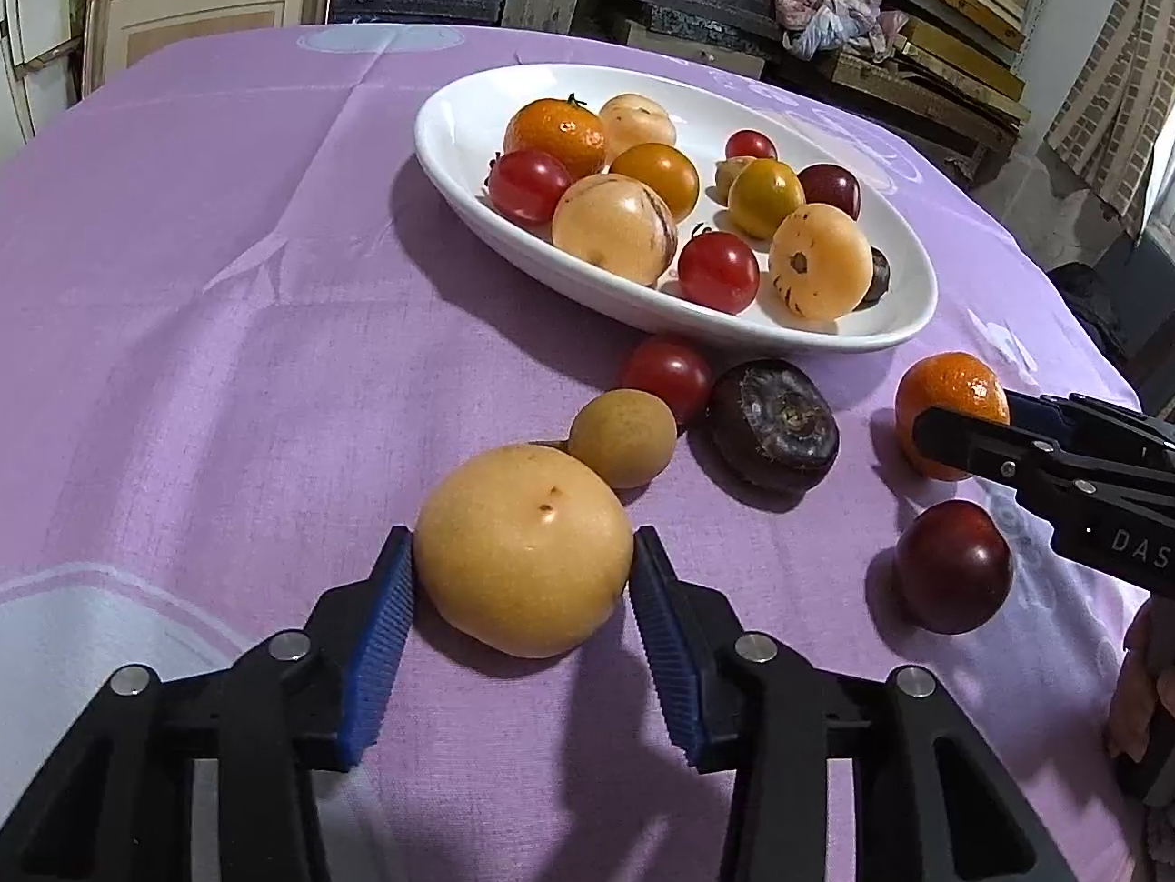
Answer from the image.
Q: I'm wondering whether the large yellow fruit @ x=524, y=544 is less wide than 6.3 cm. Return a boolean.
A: True
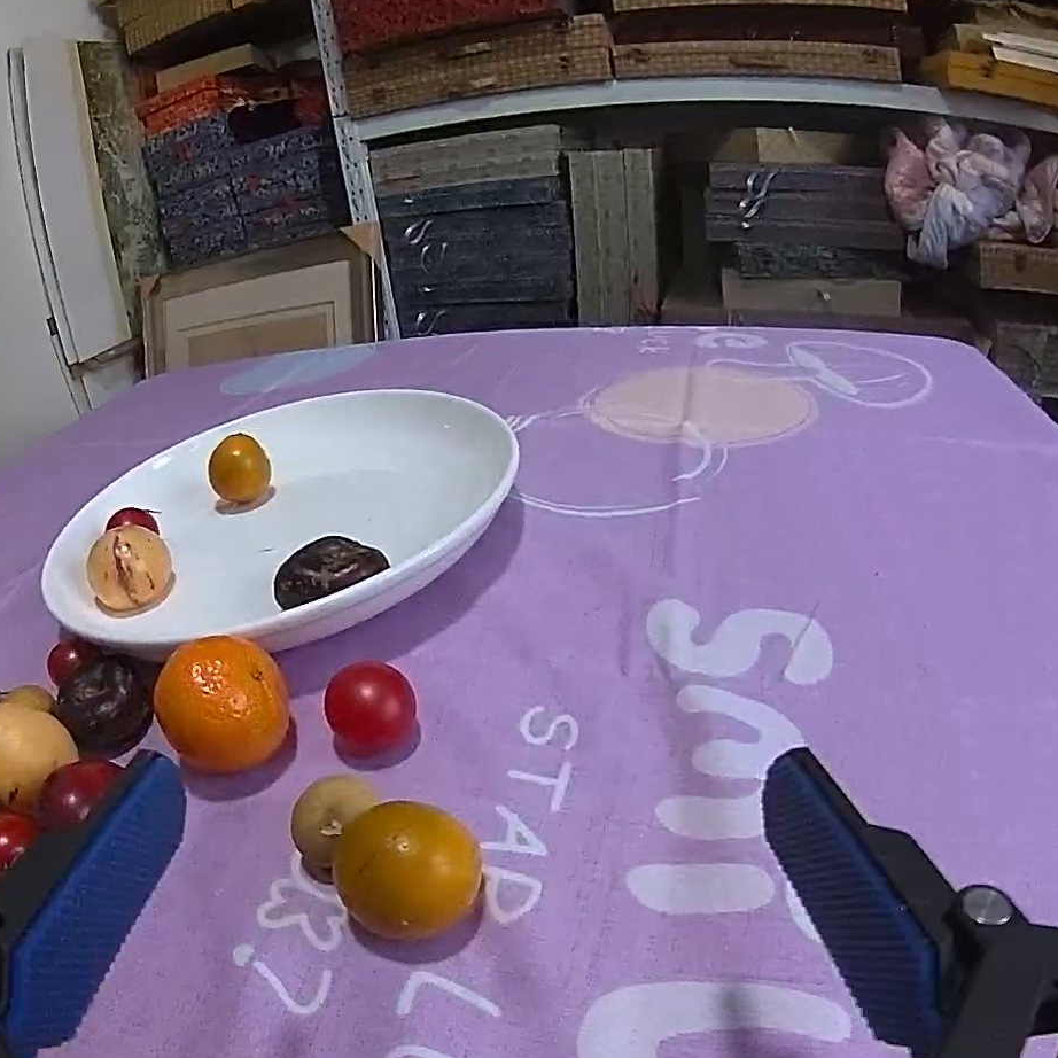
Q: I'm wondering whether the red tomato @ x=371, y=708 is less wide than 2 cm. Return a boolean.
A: False
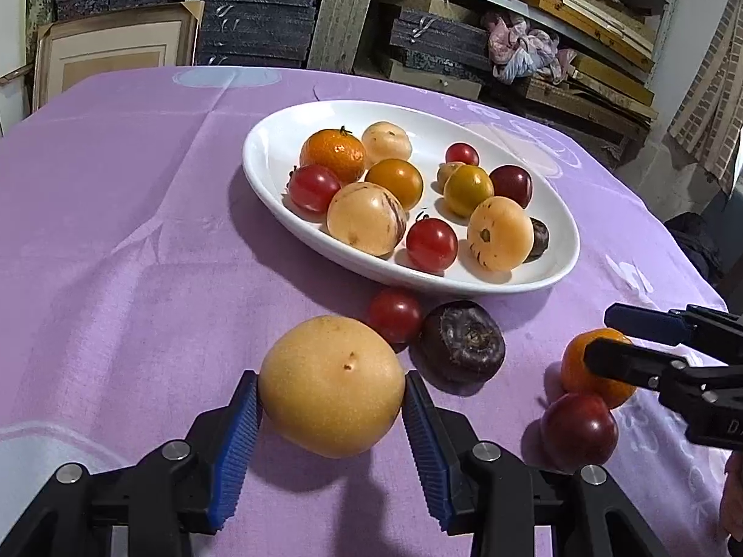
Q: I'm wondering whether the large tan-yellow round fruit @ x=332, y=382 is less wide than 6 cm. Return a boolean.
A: True
